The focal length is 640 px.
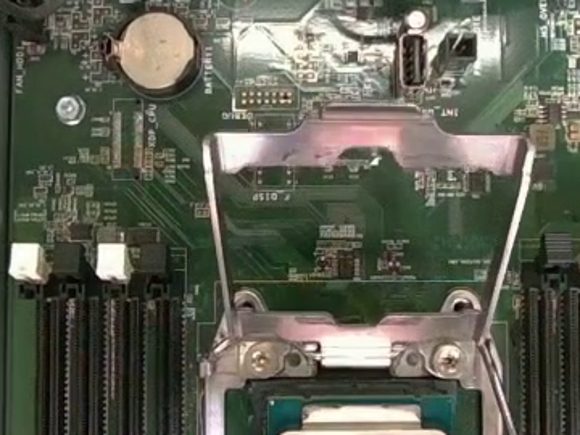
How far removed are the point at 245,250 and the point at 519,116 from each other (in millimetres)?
80

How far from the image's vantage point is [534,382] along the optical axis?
0.16m

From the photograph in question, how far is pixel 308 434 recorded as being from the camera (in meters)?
0.15

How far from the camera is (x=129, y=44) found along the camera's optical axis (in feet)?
0.55

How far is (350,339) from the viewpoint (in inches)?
6.31

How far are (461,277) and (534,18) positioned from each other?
72 millimetres

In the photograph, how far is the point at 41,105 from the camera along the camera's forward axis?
17.2cm

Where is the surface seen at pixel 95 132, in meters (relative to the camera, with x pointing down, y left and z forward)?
(-0.022, 0.051, 0.171)

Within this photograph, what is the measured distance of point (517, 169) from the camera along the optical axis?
0.533 feet

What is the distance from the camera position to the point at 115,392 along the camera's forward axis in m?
0.16

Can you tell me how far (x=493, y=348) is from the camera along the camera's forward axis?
16.1 cm

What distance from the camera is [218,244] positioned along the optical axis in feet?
0.54

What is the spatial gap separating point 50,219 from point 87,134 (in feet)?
0.08

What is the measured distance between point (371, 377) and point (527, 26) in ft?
0.33

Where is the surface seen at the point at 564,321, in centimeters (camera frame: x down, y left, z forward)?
(2.6, -7.0, 15.8)

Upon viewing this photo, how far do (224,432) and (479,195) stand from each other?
3.51 inches

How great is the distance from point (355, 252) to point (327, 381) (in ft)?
0.11

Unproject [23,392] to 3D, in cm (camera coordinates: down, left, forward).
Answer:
(4.5, 6.8, 16.5)
